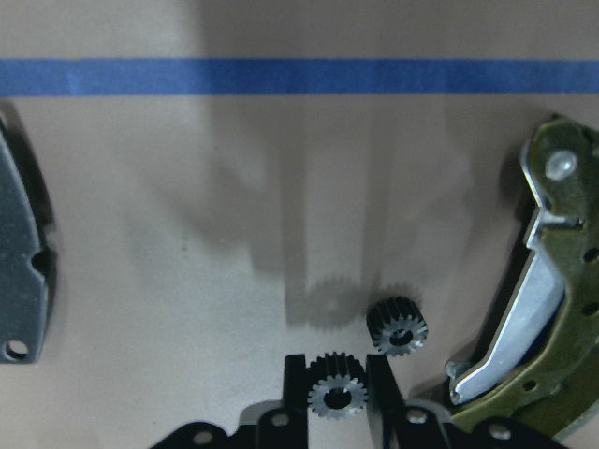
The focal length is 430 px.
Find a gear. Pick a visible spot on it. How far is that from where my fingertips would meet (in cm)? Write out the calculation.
Where the fingertips would meet: pixel (335, 381), depth ≈ 16.0 cm
Gear: pixel (398, 327), depth ≈ 16.2 cm
Forward = object depth - fingertip depth = 16.2 - 16.0 = 0.2 cm
Right of the fingertips ≈ 2.3 cm
Down from the fingertips ≈ -2.0 cm
Distance = √(forward² + right² + down²) = √(0.2² + 2.3² + (-2.0)²) = 3.1 cm
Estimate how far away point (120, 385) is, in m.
0.177
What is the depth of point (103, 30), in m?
0.113
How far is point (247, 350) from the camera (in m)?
0.175
